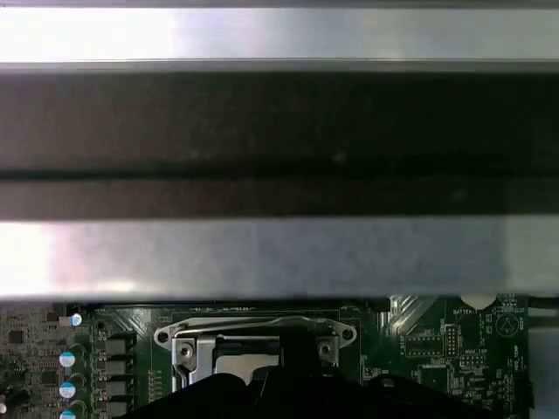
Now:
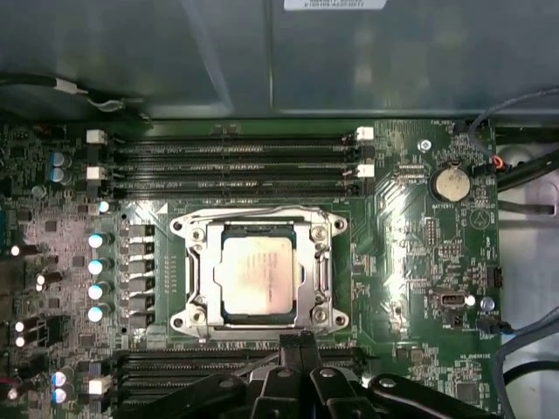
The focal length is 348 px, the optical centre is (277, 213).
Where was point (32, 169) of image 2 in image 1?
out of view
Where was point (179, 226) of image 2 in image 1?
[164, 337]
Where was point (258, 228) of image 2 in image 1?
[255, 343]
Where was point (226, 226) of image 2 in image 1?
[218, 341]
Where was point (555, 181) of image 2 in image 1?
out of view
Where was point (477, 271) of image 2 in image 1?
[503, 385]
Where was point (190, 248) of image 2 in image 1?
[178, 365]
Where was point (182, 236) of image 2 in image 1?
[168, 349]
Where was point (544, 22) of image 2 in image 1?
out of view
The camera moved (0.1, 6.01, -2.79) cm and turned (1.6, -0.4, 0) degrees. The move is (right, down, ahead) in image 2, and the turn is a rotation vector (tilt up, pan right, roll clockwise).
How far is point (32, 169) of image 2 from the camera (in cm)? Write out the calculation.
Match in image 1: out of view, so can't triangulate
Estimated depth ≈ 20.2 cm
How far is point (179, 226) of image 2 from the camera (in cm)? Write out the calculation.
Match in image 1: (164, 337)
Lens distortion: small
Without the rotation = (164, 337) rotated by (-1.6, 0.4, 0) degrees = (166, 348)
Disparity in y = 348 − 226 = 122 px
Pixels from centre = 348 − 213 = 135 px
Depth = (focal length × move down − pixels from centre × move ahead) ÷ disparity = (348 × 6.01 − 135 × (-2.79)) ÷ 122 = (2091.48 − (-376.65)) ÷ 122 = 2468.13 ÷ 122 = 20.2 cm
